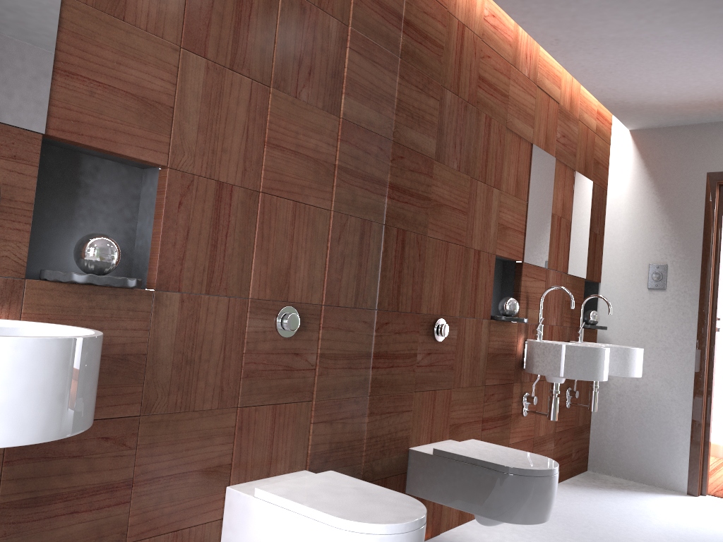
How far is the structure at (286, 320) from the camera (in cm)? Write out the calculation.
Edges: (288, 306), (288, 337)
Physical size ≈ 9.7 cm
Size in pixels = 337 - 306 = 31 px
Focal length ≈ 630 px
Depth = focal length · physical size / size in pixels = 630 · 9.7 / 31 = 197.1 cm
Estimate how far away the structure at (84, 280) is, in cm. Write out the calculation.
Edges: (40, 274), (141, 283)
Physical size ≈ 24.0 cm
Size in pixels = √((141 - 40)² + (283 - 274)²) = 101 px
Depth = focal length · physical size / size in pixels = 630 · 24.0 / 101 = 149.7 cm
